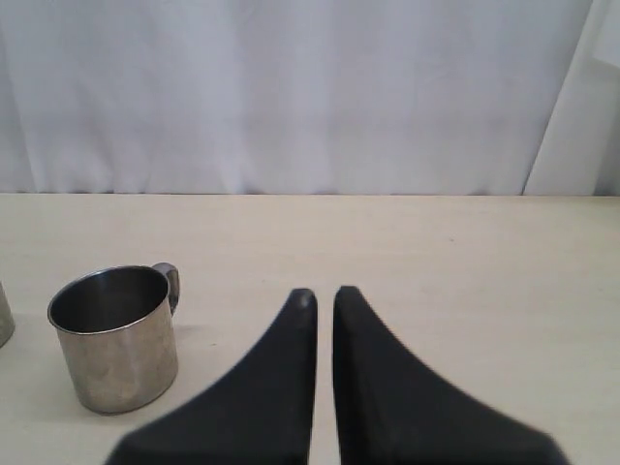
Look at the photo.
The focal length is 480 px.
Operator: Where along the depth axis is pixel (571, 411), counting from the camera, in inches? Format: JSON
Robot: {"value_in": 14.5}
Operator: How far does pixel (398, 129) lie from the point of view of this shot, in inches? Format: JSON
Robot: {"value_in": 26.7}
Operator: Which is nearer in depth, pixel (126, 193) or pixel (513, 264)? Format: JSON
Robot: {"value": "pixel (513, 264)"}
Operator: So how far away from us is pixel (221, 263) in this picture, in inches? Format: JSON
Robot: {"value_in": 21.7}
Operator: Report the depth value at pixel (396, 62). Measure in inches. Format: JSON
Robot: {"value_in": 25.0}
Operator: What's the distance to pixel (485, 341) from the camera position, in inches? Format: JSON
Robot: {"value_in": 17.3}
